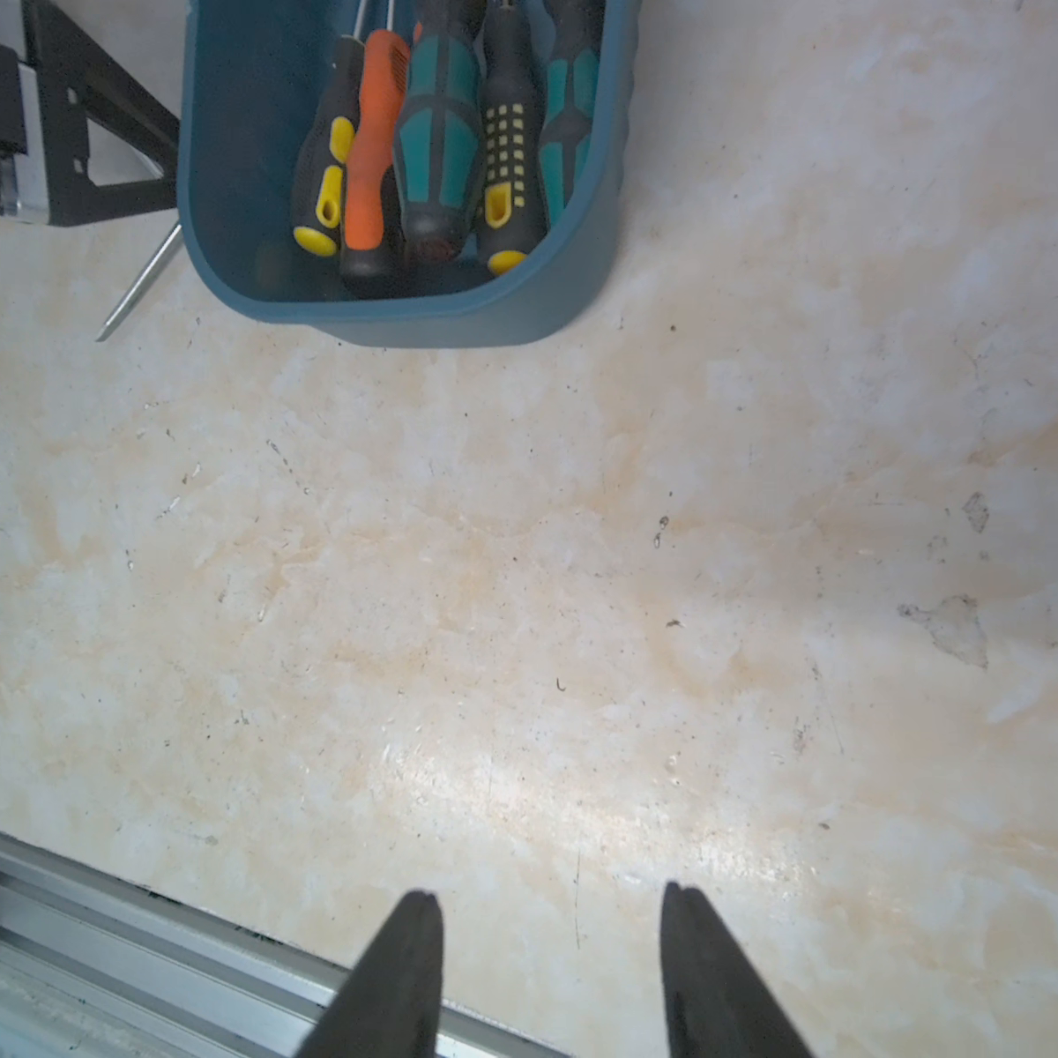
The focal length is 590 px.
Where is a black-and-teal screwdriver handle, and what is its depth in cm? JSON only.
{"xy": [556, 148], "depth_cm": 20.8}
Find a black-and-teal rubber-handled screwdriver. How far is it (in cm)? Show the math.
Pixel: (438, 141)
Edge pixels: (398, 129), (481, 131)
Size in pixels = √((481 − 398)² + (131 − 129)²) = 83 px
Real size ≈ 2.8 cm
Depth = focal length × real size ÷ size in pixels = 590 × 2.8 ÷ 83 = 19.9 cm
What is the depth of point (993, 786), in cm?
19.5
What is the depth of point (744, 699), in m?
0.219
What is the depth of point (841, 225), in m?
0.208
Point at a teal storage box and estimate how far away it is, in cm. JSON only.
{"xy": [257, 60], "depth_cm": 23.1}
